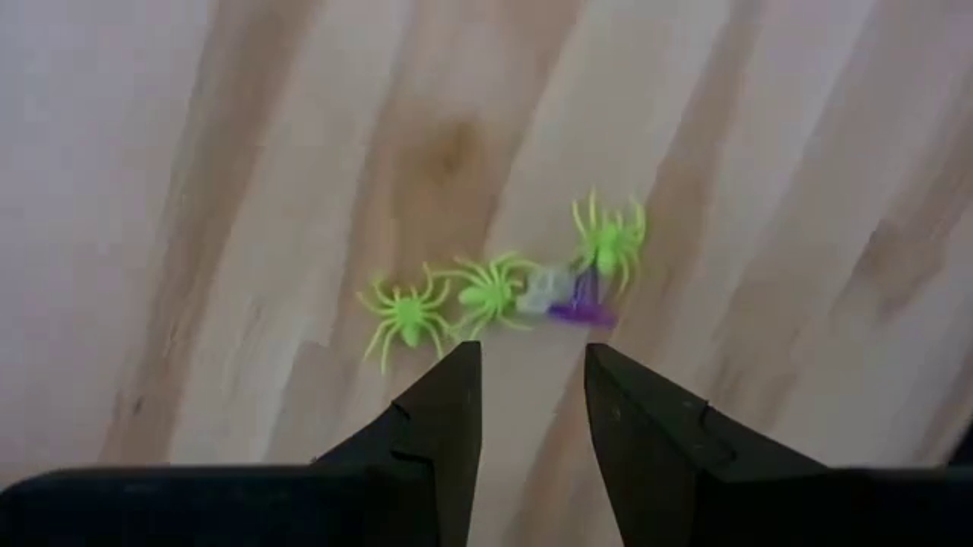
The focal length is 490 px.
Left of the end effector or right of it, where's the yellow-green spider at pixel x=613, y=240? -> From what I can see, right.
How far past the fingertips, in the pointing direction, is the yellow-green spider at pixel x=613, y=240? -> 2.2 in in the pointing direction.
